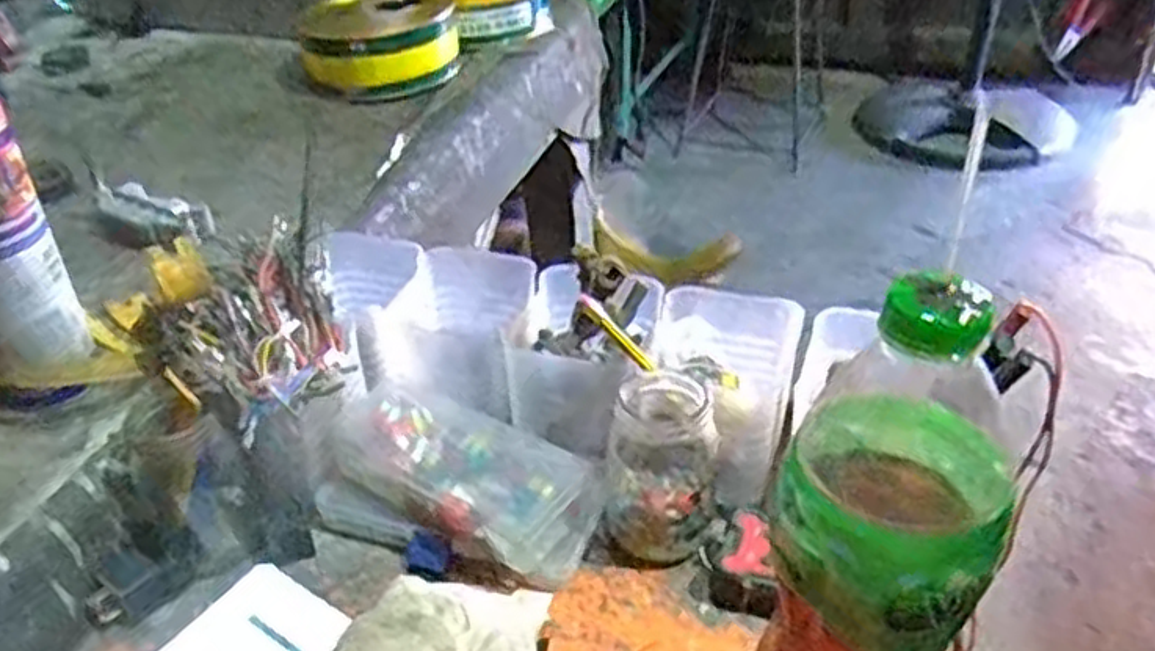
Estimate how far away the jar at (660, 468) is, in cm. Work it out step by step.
Edges: (666, 370), (652, 565)
Real size: about 11.3 cm
Size in pixels = sqrt((666 - 652)^2 + (565 - 370)^2) = 196 px
Focal length: about 980 px
Distance from the camera = focal length * real size / size in pixels = 980 * 11.3 / 196 = 56.5 cm
